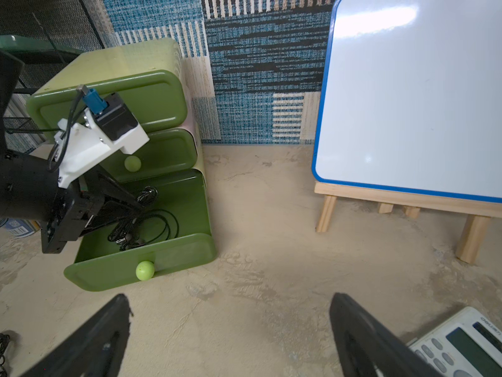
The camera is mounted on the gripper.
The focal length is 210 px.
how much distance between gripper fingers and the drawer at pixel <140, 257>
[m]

Approx. 0.232 metres

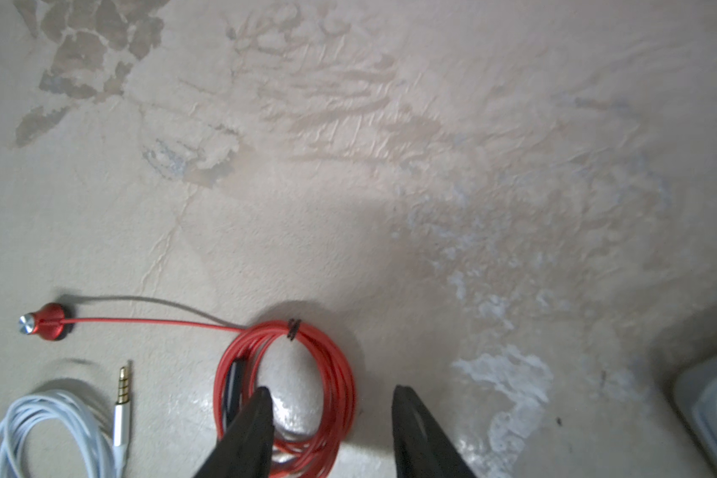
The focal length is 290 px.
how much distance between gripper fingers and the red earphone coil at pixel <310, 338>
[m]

Approx. 0.024 metres

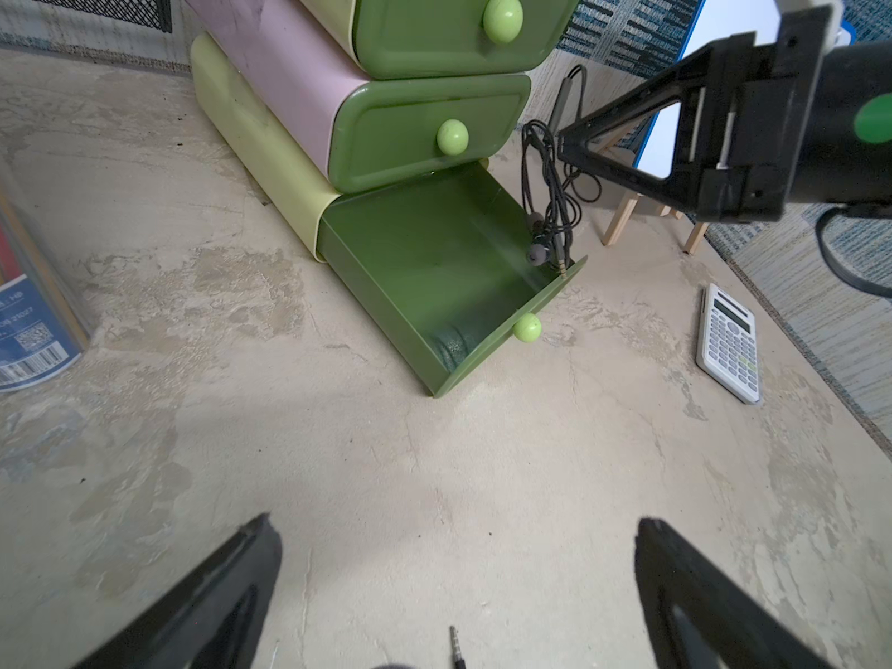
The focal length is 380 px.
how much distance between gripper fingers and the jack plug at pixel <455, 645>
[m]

Approx. 0.163 metres

